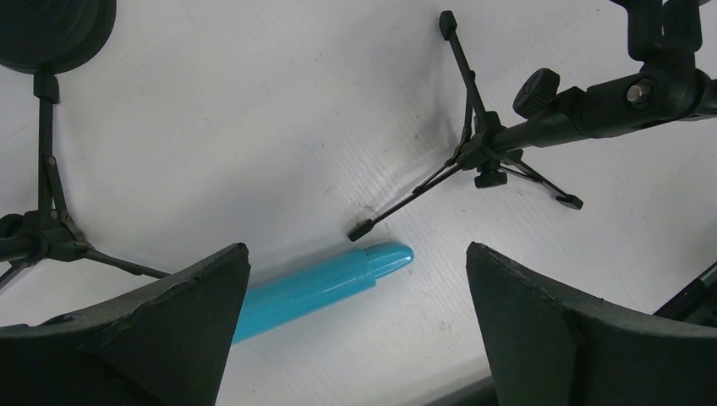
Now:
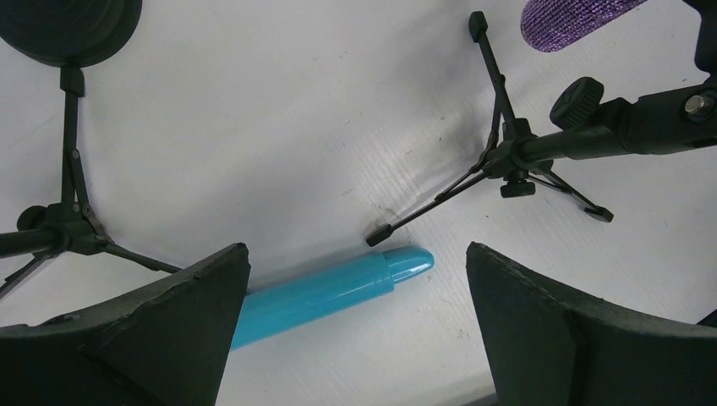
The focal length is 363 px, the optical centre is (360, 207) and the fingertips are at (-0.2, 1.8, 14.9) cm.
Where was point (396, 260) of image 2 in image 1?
[377, 255]
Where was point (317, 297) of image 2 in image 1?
[301, 294]
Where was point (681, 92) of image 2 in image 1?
[623, 81]
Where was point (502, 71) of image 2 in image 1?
[472, 67]
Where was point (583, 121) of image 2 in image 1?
[543, 109]
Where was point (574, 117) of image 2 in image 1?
[534, 106]
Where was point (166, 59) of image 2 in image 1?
[142, 64]
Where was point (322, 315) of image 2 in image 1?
[307, 312]
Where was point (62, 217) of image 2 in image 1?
[40, 225]
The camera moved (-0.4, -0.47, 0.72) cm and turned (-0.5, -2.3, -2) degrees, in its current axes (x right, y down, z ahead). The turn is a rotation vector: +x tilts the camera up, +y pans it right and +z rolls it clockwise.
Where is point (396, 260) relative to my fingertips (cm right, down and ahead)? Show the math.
In image 1: (377, 255)
Lens distortion: small
With the camera's turn undone = (377, 255) rotated by (0.5, 2.3, 2) degrees = (390, 253)
Disparity in y = 253 - 260 = -7 px, too small to triangulate
Depth by eye: about 27.8 cm
Right of the camera = (x - centre x) * depth / focal length = (396 - 360) * 27.8 / 363 = 2.8 cm
Down from the camera = (y - centre y) * depth / focal length = (260 - 207) * 27.8 / 363 = 4.1 cm
From the fingertips = (right, down, depth) - fingertips = (2.8, 4.1, 27.8) - (-0.2, 1.8, 14.9) = (3.0, 2.3, 12.9) cm
Between the fingers? no
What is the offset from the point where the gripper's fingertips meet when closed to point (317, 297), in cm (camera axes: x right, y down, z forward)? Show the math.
In image 1: (301, 294)
Lens distortion: small
With the camera's turn undone = (301, 294) rotated by (0.5, 2.3, 2) degrees = (313, 288)
Disparity in y = 288 - 297 = -9 px, too small to triangulate
Depth by eye: about 26.7 cm
Right of the camera = (x - centre x) * depth / focal length = (317 - 360) * 26.7 / 363 = -3.2 cm
Down from the camera = (y - centre y) * depth / focal length = (297 - 207) * 26.7 / 363 = 6.6 cm
From the fingertips = (right, down, depth) - fingertips = (-3.2, 6.6, 26.7) - (-0.2, 1.8, 14.9) = (-3.0, 4.8, 11.8) cm
Between the fingers? no
